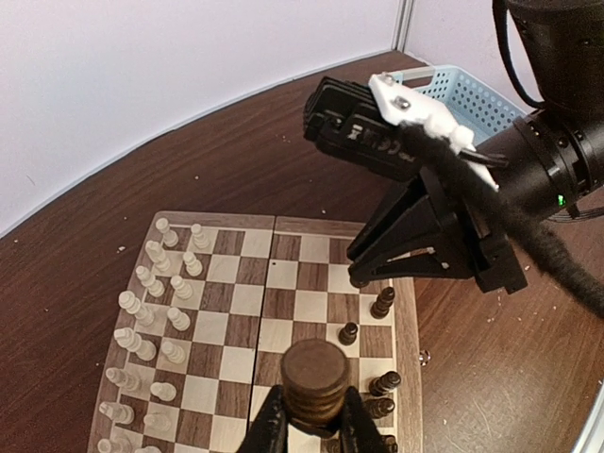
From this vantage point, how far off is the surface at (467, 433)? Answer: About 23.4 centimeters
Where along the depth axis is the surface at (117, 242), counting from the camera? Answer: About 34.4 centimeters
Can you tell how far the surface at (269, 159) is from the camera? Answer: About 43.2 centimeters
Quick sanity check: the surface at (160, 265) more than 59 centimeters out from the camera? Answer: No
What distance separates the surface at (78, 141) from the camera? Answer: About 39.2 centimeters
